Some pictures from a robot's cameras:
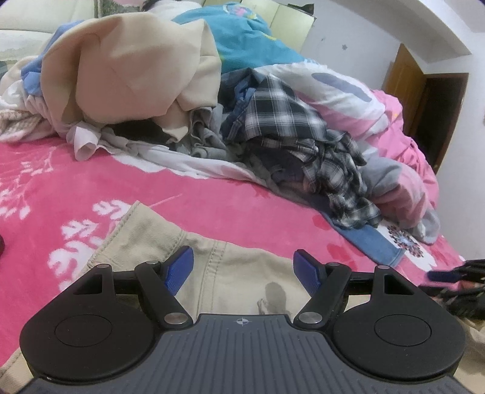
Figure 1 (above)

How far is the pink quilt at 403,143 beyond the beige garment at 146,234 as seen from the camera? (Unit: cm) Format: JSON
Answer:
{"answer_cm": 61.8}
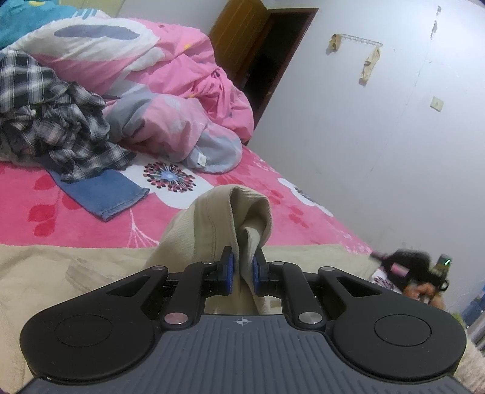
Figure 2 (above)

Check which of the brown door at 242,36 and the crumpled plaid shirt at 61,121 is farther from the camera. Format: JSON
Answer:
{"answer": "brown door"}
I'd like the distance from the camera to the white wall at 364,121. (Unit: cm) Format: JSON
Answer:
{"answer_cm": 137.9}
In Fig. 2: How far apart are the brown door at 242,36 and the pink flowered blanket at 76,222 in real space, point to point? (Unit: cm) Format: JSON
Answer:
{"answer_cm": 269.6}
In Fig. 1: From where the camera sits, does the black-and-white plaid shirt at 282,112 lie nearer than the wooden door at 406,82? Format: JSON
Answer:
{"answer": true}
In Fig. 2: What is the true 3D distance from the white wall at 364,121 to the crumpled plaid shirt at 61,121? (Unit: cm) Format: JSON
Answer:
{"answer_cm": 166.0}
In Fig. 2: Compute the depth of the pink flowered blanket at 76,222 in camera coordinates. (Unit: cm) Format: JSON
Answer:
{"answer_cm": 26.7}
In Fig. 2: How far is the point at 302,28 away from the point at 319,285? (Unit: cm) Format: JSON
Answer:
{"answer_cm": 257.0}
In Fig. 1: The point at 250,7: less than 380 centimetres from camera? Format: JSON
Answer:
{"answer": true}
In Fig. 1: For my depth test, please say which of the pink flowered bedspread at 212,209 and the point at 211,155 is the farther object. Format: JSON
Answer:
{"answer": "point at 211,155"}
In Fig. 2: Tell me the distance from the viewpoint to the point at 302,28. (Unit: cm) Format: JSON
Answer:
{"answer_cm": 181.0}
